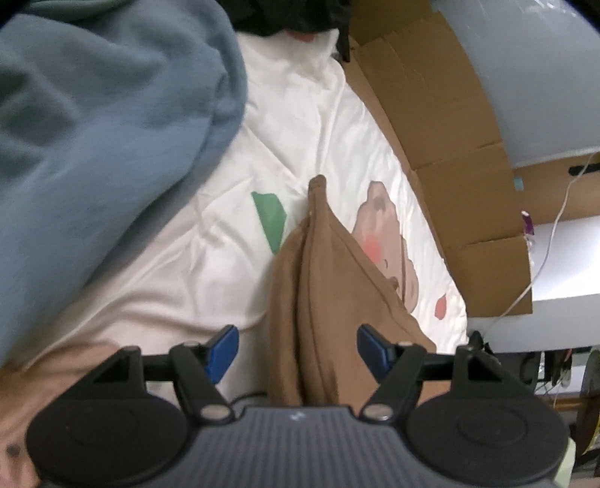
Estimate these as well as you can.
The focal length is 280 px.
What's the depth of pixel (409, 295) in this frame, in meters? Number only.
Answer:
0.386
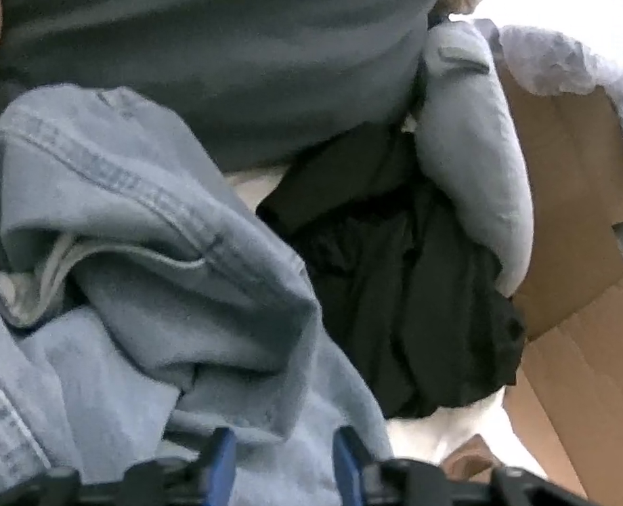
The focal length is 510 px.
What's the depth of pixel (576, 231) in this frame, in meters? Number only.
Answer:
0.571
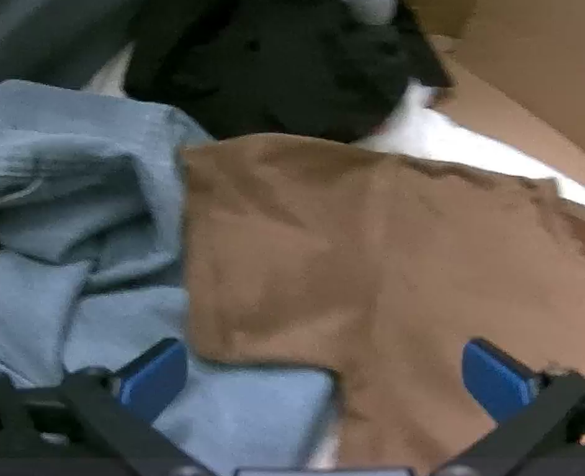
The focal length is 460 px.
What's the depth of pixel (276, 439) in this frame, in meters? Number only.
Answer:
0.246
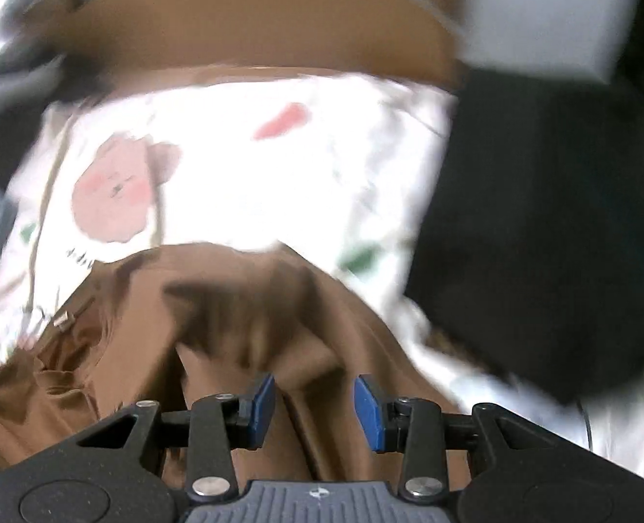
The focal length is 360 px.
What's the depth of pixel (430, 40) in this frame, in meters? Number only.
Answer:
0.390
